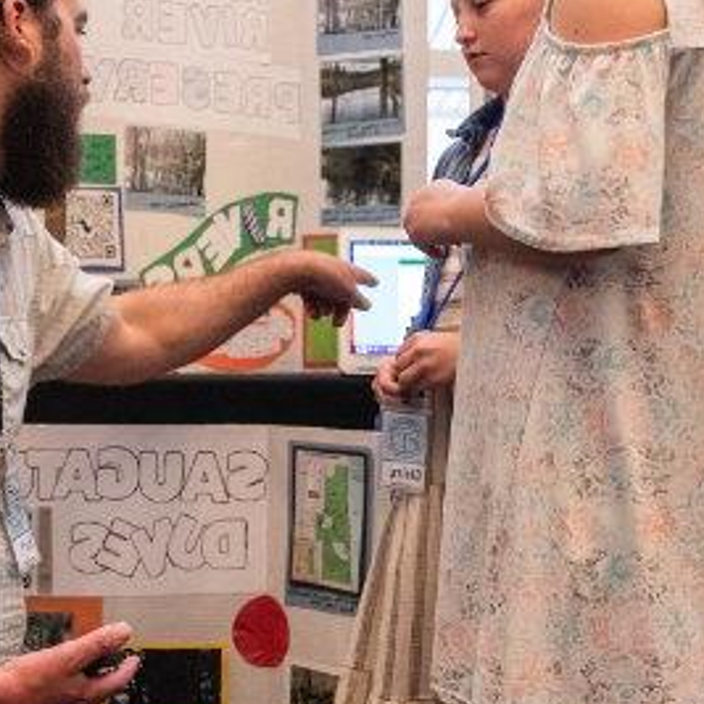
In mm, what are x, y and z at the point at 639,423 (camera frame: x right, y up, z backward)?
(216, -54, -1136)

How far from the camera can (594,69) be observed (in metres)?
1.12

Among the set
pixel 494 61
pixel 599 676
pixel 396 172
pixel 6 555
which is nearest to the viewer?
pixel 599 676

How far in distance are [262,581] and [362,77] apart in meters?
0.68

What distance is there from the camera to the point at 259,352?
206cm

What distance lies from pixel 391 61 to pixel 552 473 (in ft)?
3.27

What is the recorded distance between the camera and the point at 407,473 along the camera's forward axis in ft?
5.40

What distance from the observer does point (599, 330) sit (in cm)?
115

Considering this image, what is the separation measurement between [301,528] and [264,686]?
0.68ft

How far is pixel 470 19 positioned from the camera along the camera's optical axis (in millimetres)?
1656

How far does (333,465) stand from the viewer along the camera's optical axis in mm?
1818

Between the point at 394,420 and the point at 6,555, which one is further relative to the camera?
the point at 394,420

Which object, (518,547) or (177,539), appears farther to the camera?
(177,539)

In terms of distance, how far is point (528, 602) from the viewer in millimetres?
1145

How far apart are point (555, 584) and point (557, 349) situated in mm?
180

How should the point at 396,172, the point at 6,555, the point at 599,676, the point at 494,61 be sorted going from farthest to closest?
the point at 396,172 > the point at 494,61 > the point at 6,555 > the point at 599,676

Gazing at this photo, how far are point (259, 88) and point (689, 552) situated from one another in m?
1.11

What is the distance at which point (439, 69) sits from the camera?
3.10 meters

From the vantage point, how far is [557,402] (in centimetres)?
116

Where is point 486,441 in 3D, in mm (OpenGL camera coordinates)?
(110, -74, -1240)

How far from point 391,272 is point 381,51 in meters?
0.29

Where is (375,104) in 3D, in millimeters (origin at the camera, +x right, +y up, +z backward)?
(32, 328, -2032)

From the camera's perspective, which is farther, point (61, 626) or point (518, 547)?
point (61, 626)
